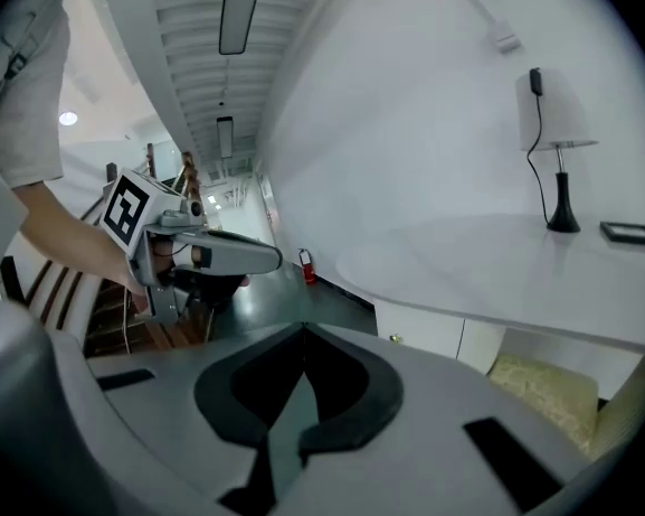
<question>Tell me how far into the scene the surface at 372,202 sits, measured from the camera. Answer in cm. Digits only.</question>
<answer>98.5</answer>
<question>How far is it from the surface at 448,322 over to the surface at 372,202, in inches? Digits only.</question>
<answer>33.5</answer>
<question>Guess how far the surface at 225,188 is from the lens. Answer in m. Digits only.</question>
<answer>4.164</answer>
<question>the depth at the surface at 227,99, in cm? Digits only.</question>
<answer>141.0</answer>
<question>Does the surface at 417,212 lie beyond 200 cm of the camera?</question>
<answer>No</answer>
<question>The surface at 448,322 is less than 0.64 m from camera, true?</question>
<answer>Yes</answer>
